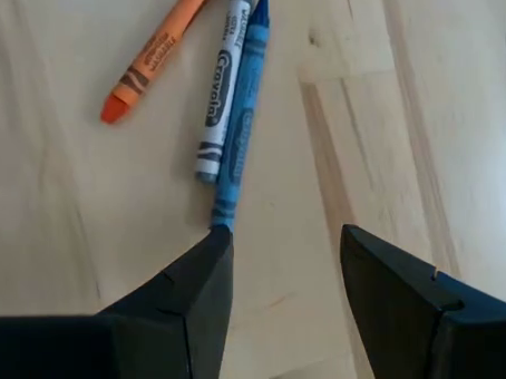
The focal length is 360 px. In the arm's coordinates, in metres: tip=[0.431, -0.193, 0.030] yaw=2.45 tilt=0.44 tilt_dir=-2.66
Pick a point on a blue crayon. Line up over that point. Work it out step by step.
Blue crayon: pixel (258, 31)
Spot straight below the gripper: (271, 229)
Offset right in the picture ≈ -0.007 m
Offset up in the picture ≈ 0.073 m
Picture right, in the arm's axes = (cos(yaw), sin(yaw)) = (cos(2.45), sin(2.45)) = (-0.770, 0.638)
Picture up, in the arm's axes = (-sin(yaw), cos(yaw)) = (-0.638, -0.770)
Move = offset right × picture right + offset up × picture up = -0.007 × (-0.770, 0.638) + 0.073 × (-0.638, -0.770) = (-0.041, -0.061) m
Goal = tip + move = (0.431, -0.193) + (-0.041, -0.061) = (0.390, -0.254) m
Length of the move = √((-0.041)² + (-0.061)²) = 0.073 m
Lined up to begin with (within 0.02 m)? 0.073 ≥ 0.02, so no
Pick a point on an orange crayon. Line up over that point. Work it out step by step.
Orange crayon: pixel (129, 90)
Spot straight below the gripper: (271, 229)
Offset right in the picture ≈ -0.052 m
Offset up in the picture ≈ 0.049 m
Picture right, in the arm's axes = (cos(yaw), sin(yaw)) = (cos(2.45), sin(2.45)) = (-0.770, 0.638)
Picture up, in the arm's axes = (-sin(yaw), cos(yaw)) = (-0.638, -0.770)
Move = offset right × picture right + offset up × picture up = -0.052 × (-0.770, 0.638) + 0.049 × (-0.638, -0.770) = (0.009, -0.071) m
Goal = tip + move = (0.431, -0.193) + (0.009, -0.071) = (0.440, -0.264) m
Length of the move = √(0.009² + (-0.071)²) = 0.072 m
Lined up to begin with (within 0.02 m)? 0.072 ≥ 0.02, so no
